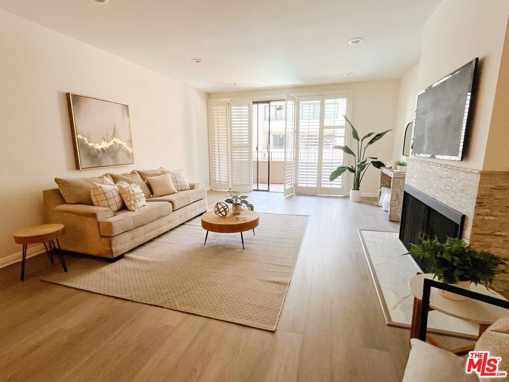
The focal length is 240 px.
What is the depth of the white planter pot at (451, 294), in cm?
134.2
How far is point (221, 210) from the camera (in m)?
3.25
